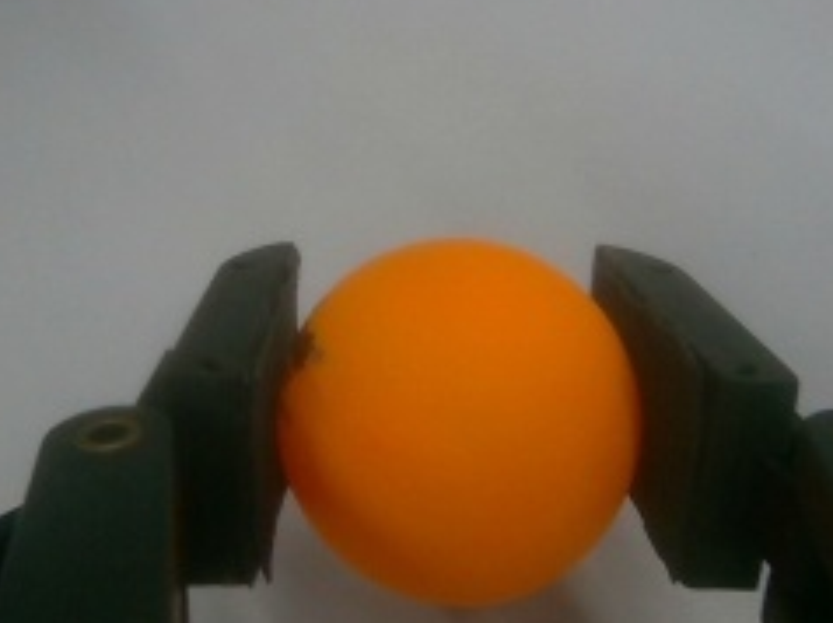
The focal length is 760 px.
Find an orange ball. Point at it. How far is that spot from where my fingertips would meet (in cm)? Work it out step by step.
Where the fingertips would meet: pixel (433, 296), depth ≈ 11.2 cm
Orange ball: pixel (460, 421), depth ≈ 6.4 cm
Forward = object depth − fingertip depth = 6.4 − 11.2 = -4.8 cm
Right of the fingertips ≈ -0.2 cm
Down from the fingertips ≈ 0.8 cm
Straight-line distance = √(forward² + right² + down²) = √((-4.8)² + (-0.2)² + 0.8²) = 4.9 cm
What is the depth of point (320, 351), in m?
0.07
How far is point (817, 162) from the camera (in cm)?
15.5
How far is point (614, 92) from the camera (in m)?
0.17
